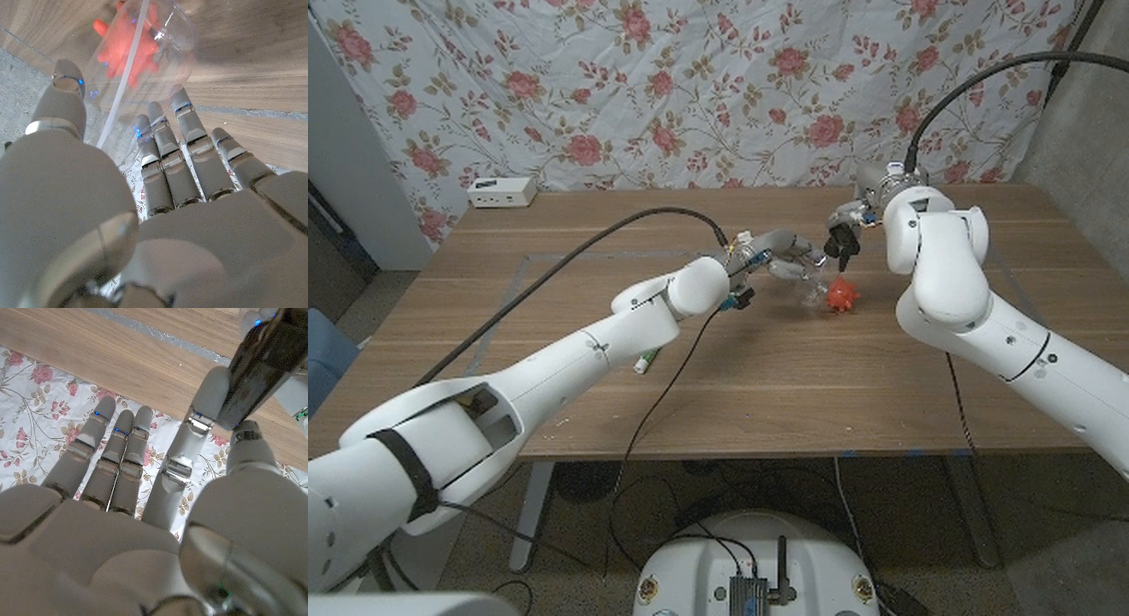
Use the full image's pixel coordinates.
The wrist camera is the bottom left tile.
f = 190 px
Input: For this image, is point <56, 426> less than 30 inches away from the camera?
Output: yes
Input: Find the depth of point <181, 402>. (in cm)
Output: About 50.1 centimeters from the camera.
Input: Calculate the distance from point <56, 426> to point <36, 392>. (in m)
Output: Approximately 0.113 meters.
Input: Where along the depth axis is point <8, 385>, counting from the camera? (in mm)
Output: The camera is 541 millimeters from point <8, 385>.
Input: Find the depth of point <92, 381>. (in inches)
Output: Somewhere near 21.8 inches.
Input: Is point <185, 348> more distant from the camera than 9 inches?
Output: yes
